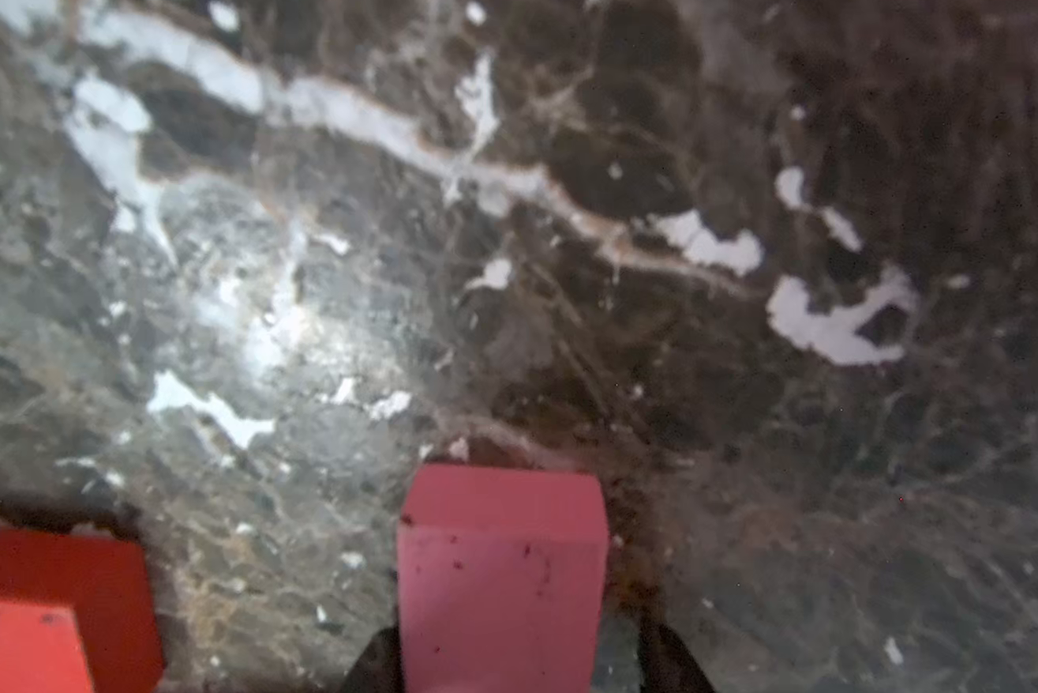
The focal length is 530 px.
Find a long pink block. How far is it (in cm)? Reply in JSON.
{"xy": [502, 535], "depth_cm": 7.2}
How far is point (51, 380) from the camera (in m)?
0.08
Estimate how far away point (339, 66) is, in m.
0.07
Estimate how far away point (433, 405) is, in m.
0.08
